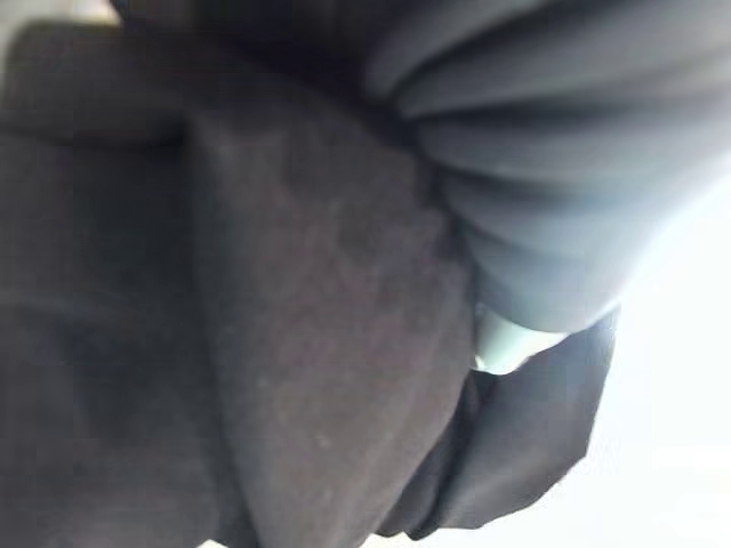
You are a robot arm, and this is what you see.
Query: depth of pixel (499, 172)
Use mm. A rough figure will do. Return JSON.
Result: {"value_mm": 60}
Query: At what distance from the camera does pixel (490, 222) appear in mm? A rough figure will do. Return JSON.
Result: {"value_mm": 66}
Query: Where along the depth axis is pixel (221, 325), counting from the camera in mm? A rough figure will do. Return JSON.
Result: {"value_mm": 59}
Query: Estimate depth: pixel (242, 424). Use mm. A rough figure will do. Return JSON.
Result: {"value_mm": 60}
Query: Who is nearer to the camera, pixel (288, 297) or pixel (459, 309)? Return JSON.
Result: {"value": "pixel (288, 297)"}
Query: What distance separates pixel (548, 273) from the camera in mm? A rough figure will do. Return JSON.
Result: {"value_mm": 73}
